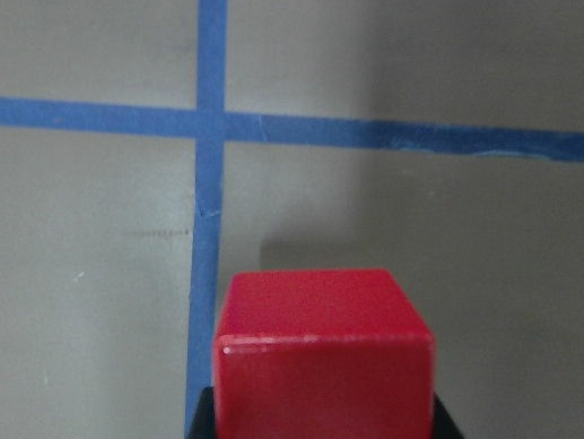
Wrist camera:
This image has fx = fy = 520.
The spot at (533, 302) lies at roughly 19.5 cm from the camera.
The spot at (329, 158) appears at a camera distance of 18.8 cm.
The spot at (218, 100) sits 18.5 cm from the camera.
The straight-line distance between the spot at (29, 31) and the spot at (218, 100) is 7.0 cm.
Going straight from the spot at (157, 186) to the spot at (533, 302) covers 14.4 cm.
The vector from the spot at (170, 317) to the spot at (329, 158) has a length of 8.5 cm.
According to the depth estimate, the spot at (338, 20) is 18.0 cm from the camera.
